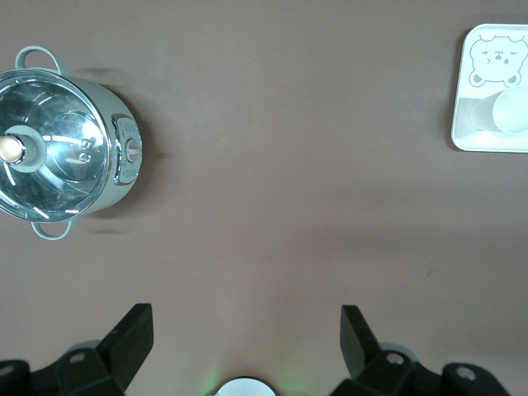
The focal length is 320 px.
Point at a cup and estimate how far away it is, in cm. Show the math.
Pixel: (501, 111)
Edges: (498, 92), (498, 131)
Span in pixels = 131 - 92 = 39 px
Real span ≈ 6.1 cm
Distance from the camera = focal length × real span / span in pixels = 320 × 6.1 / 39 = 50.1 cm
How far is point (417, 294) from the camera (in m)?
0.667
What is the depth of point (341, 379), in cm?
71.0
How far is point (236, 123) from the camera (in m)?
0.618
